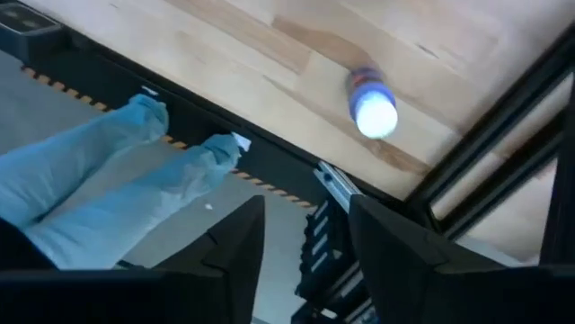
In the wrist camera view, aligning the jaws with the white cap near (375, 115) takes a move of 4.7 cm to the right and 1.6 cm up.
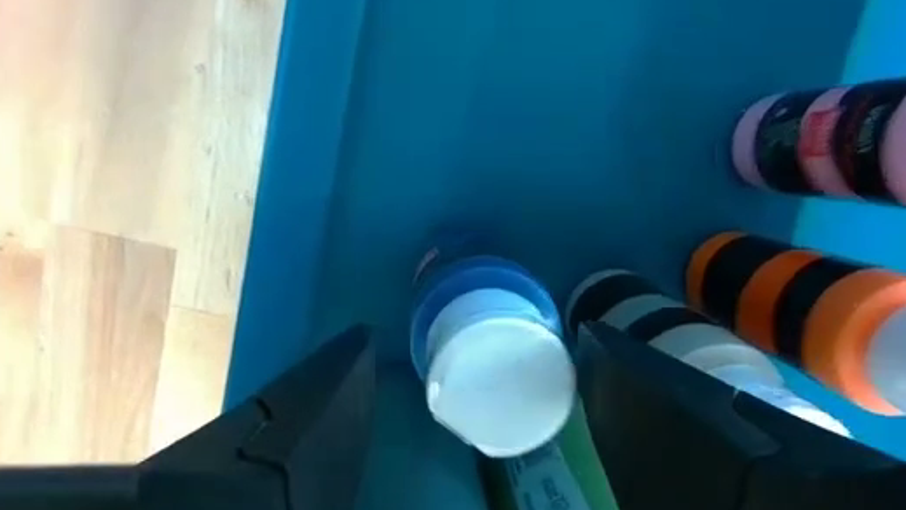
In the wrist camera view, aligning the jaws with the pink bottle near (885, 142) takes a move of 9.7 cm to the right and 3.4 cm up.
